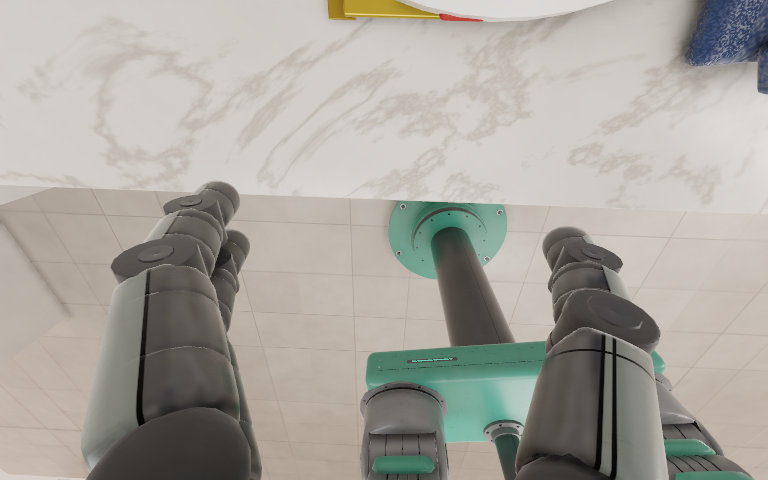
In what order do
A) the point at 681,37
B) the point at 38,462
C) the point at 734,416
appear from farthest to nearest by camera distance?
the point at 38,462, the point at 734,416, the point at 681,37

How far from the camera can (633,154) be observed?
1.166 ft

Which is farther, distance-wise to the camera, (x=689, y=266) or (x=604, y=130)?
(x=689, y=266)

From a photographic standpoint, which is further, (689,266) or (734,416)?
(734,416)

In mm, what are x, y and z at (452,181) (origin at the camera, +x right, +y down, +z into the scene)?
(91, -78, 381)

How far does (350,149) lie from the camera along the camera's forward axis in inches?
14.37

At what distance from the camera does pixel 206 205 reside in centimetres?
9.7

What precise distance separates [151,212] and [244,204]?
1.535ft

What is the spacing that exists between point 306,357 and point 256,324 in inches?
15.51

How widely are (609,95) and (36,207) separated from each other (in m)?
2.203

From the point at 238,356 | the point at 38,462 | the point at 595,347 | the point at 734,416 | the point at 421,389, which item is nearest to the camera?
the point at 595,347

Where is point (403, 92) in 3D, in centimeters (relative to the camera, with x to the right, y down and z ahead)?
(2.2, -17.0, 33.0)

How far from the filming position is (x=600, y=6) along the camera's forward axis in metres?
0.285

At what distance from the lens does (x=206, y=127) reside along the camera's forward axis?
0.358 meters

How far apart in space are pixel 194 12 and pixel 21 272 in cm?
214.5

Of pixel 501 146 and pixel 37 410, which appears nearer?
pixel 501 146

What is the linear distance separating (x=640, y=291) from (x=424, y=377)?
157.7 centimetres

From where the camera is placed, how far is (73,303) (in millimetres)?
1701

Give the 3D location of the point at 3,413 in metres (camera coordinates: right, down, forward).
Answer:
(-3.155, 1.439, 2.376)

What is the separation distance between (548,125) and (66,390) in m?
3.425

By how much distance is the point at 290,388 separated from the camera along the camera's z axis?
80.79 inches

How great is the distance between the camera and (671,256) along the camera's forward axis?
4.564ft

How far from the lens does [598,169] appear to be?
36.6 centimetres
